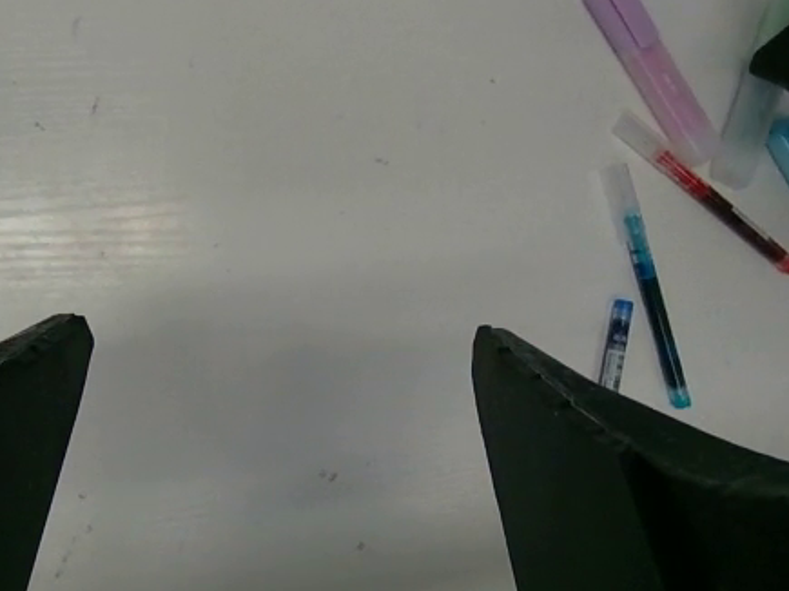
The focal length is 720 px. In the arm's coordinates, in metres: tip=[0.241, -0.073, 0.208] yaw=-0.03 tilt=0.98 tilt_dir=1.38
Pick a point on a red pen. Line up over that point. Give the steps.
Red pen: at (628, 131)
Where the gripper would land: (199, 322)
Error right in the image ≈ 0.235 m
Error up in the image ≈ 0.108 m
Image right, in the arm's axes = (cos(yaw), sin(yaw)) = (cos(-0.03), sin(-0.03)) = (1.000, -0.030)
Image up, in the arm's axes = (-sin(yaw), cos(yaw)) = (0.030, 1.000)
Move = error right · image right + error up · image up = 0.235 · (1.000, -0.030) + 0.108 · (0.030, 1.000) = (0.238, 0.101) m
Goal = tip + move = (0.241, -0.073) + (0.238, 0.101) = (0.479, 0.028) m
Distance to move = √(0.238² + 0.101²) = 0.259 m
Already lined up (within 0.02 m)? 0.259 ≥ 0.02, so no
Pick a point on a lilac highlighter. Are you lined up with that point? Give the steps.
Lilac highlighter: at (613, 4)
Where the gripper would land: (199, 322)
Error right in the image ≈ 0.220 m
Error up in the image ≈ 0.176 m
Image right, in the arm's axes = (cos(yaw), sin(yaw)) = (cos(-0.03), sin(-0.03)) = (1.000, -0.030)
Image up, in the arm's axes = (-sin(yaw), cos(yaw)) = (0.030, 1.000)
Move = error right · image right + error up · image up = 0.220 · (1.000, -0.030) + 0.176 · (0.030, 1.000) = (0.225, 0.169) m
Goal = tip + move = (0.241, -0.073) + (0.225, 0.169) = (0.466, 0.096) m
Distance to move = √(0.225² + 0.169²) = 0.281 m
Lined up (within 0.02 m)? 0.281 ≥ 0.02, so no
